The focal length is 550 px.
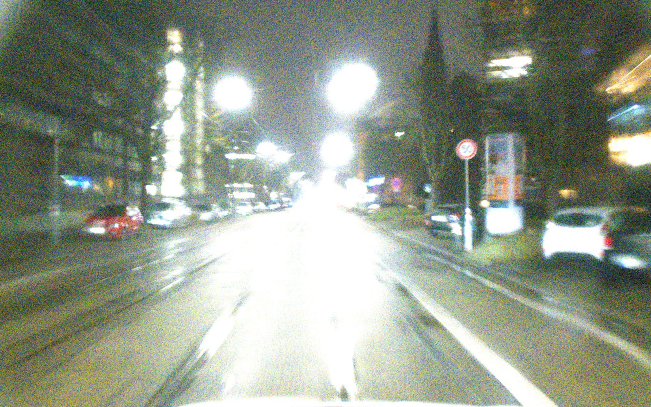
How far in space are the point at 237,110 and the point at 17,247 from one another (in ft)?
146

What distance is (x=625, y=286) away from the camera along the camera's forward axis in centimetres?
980

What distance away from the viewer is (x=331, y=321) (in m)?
7.03

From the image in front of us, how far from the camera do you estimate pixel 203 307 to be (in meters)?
7.70

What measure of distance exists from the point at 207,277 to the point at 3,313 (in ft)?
12.7

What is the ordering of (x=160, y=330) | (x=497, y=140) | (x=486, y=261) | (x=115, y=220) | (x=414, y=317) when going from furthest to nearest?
1. (x=115, y=220)
2. (x=497, y=140)
3. (x=486, y=261)
4. (x=414, y=317)
5. (x=160, y=330)

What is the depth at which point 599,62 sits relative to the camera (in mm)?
17483

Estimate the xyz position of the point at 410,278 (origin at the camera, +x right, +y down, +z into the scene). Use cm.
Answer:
(160, 150, 1100)

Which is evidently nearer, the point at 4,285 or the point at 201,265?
the point at 4,285

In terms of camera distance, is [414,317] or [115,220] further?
[115,220]

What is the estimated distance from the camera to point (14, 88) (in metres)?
15.3

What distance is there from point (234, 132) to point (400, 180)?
19627 millimetres

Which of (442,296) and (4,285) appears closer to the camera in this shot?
(442,296)

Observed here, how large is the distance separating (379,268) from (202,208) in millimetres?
31344

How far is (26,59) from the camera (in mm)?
14544

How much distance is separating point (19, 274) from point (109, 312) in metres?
5.38

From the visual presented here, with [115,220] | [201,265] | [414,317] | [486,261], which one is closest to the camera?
[414,317]

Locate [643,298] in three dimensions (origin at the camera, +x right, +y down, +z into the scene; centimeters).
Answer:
(525, 157, 918)

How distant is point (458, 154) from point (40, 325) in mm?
13908

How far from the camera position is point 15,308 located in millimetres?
7649

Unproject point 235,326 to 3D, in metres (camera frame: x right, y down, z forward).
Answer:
(-1.19, 1.51, 6.85)

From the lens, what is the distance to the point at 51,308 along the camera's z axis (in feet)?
25.6

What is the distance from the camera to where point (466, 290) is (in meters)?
9.80
